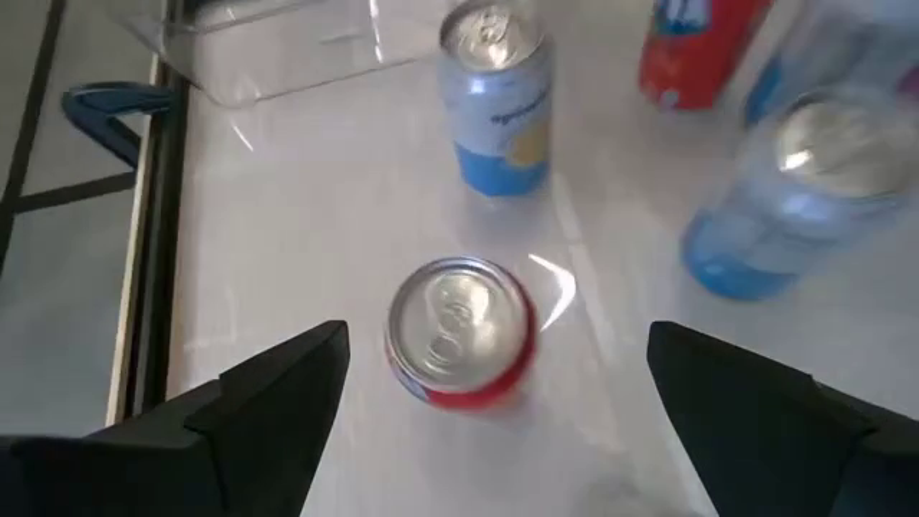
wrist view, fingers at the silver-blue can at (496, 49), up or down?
up

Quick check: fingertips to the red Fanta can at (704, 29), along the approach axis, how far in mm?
207

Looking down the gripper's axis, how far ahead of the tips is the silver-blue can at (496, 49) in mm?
158

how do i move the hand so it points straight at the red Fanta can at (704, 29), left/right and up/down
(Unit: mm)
right 132, up 92

